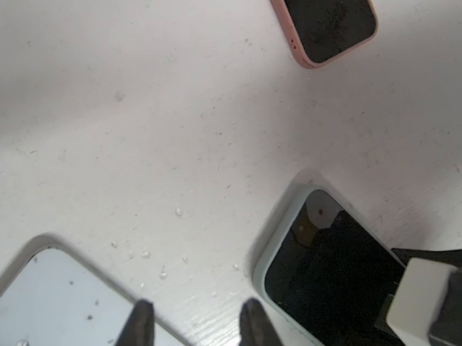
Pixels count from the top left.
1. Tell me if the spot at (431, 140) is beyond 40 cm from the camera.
Nope
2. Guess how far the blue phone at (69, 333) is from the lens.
About 18.9 cm
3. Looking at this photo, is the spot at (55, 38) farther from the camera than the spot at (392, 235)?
Nope
